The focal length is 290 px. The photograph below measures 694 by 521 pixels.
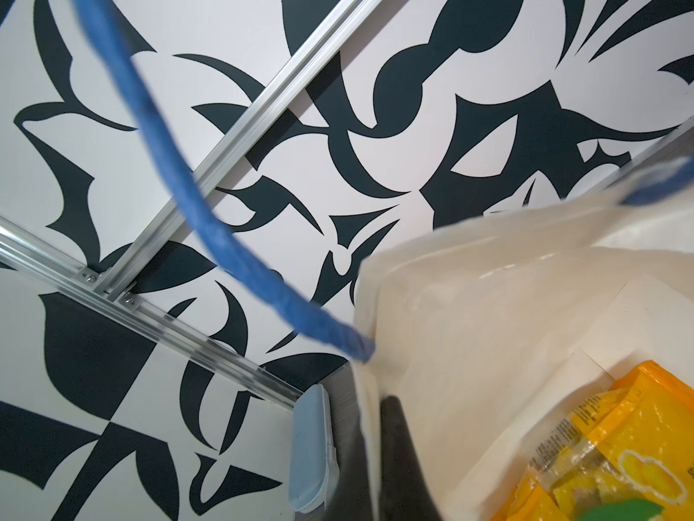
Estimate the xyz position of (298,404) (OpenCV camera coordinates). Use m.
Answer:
(-0.088, 0.257, 0.574)

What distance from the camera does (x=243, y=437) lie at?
536mm

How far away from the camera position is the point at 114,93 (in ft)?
1.184

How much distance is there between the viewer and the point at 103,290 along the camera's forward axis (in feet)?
1.539

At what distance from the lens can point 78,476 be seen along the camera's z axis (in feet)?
1.244

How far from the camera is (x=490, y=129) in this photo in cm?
39.5

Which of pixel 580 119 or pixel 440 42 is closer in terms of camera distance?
pixel 440 42

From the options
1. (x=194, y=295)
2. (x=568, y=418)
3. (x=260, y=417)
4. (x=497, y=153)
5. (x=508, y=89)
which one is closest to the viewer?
(x=568, y=418)

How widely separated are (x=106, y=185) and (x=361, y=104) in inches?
13.75

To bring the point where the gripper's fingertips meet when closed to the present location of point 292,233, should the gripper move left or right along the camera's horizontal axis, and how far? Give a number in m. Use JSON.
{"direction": "left", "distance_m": 0.092}

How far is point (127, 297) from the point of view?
49.1cm

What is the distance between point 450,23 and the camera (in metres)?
0.334

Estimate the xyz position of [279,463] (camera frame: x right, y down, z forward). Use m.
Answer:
(-0.119, 0.347, 0.558)

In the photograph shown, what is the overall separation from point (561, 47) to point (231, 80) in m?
0.421

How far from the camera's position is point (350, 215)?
45.5 centimetres

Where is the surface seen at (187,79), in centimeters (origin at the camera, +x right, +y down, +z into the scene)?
(-18.5, -20.0, 35.5)

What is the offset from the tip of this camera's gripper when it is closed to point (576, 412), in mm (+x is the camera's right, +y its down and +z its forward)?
(171, 65, 119)

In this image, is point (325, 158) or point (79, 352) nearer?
point (325, 158)

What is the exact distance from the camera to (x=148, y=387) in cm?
47.0

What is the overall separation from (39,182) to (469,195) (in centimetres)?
58.6

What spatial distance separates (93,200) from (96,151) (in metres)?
0.066

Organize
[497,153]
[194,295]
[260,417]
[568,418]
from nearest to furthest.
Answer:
[568,418], [497,153], [194,295], [260,417]

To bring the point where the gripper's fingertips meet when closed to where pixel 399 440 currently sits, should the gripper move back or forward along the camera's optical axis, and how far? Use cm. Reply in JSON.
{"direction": "back", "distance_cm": 2.2}

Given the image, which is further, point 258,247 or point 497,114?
point 258,247

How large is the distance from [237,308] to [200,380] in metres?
0.128

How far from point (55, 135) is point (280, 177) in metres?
0.261

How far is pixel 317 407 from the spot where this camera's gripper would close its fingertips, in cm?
48.6
